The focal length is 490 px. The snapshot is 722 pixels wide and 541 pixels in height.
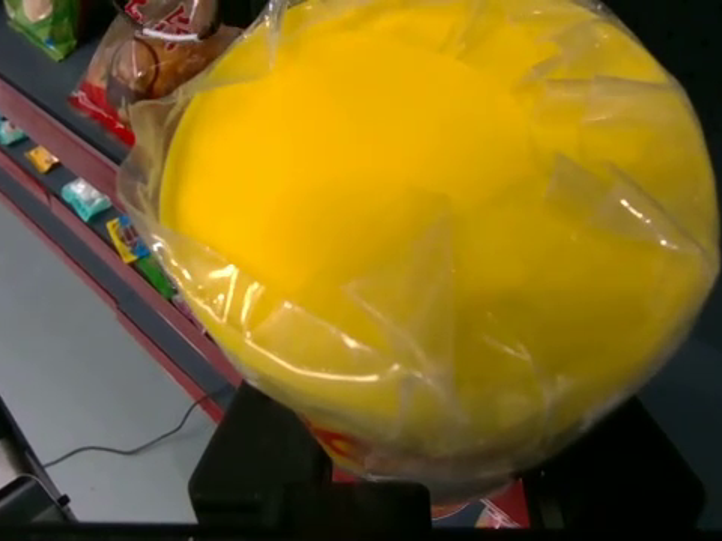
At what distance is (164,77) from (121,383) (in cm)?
110.4

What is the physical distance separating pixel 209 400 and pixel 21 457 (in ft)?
2.429

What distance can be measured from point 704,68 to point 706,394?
234mm

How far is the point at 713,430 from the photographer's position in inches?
11.02

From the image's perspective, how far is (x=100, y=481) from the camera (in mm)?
1233

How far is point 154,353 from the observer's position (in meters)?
1.342

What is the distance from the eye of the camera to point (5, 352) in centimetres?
144.7

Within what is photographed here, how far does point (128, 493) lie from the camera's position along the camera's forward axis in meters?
1.209

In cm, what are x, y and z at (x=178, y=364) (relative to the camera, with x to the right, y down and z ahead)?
(-46.2, 24.0, 126.9)

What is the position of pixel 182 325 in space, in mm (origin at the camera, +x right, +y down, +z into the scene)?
(-317, 99, 892)

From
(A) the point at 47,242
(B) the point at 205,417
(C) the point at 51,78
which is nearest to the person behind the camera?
(C) the point at 51,78

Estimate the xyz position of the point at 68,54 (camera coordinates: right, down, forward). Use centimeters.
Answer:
(-37.3, -27.5, 64.2)

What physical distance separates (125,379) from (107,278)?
30.0 cm

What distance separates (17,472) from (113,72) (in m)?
0.391

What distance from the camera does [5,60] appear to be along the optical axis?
64.7 cm

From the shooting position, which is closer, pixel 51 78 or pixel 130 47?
pixel 130 47

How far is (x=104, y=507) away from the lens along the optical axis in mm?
1199

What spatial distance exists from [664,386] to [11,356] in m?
1.652

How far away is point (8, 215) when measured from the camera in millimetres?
1739

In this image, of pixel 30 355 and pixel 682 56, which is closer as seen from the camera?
pixel 682 56

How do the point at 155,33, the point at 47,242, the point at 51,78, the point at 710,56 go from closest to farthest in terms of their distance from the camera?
the point at 710,56
the point at 155,33
the point at 51,78
the point at 47,242

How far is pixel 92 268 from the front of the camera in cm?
147.6

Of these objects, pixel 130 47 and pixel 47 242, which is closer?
pixel 130 47
